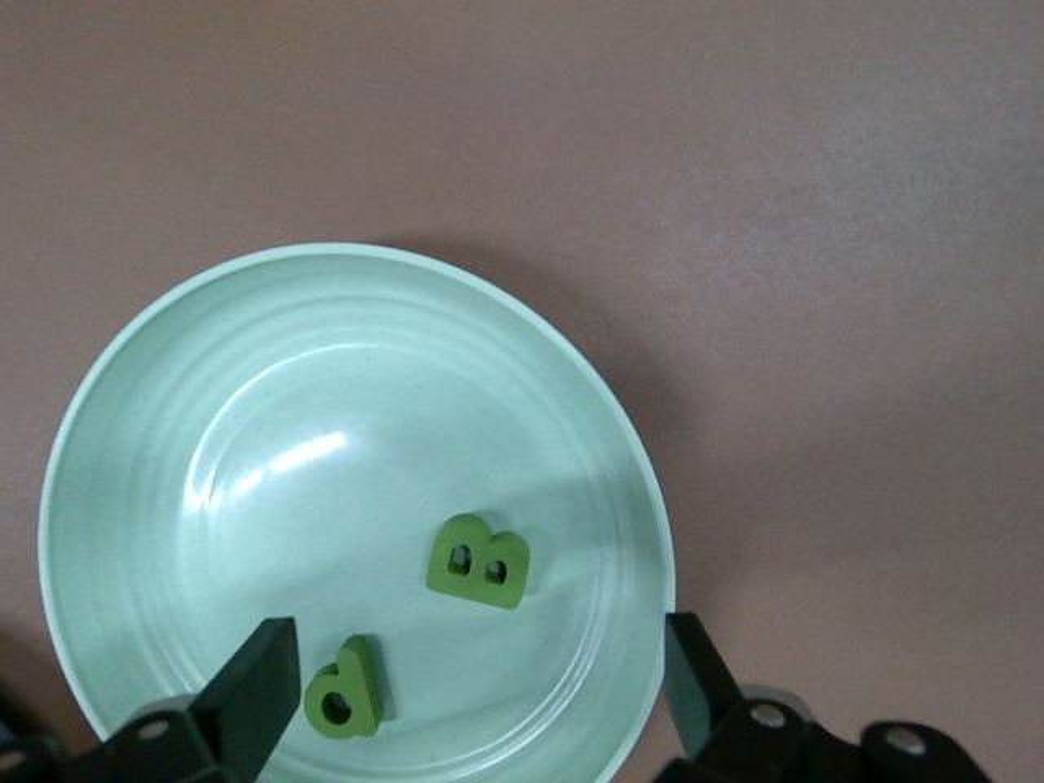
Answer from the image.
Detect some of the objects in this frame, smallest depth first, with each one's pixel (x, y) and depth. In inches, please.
- green letter: [467, 561], 8.0 in
- light green plate: [294, 431], 8.3 in
- green letter: [343, 700], 8.5 in

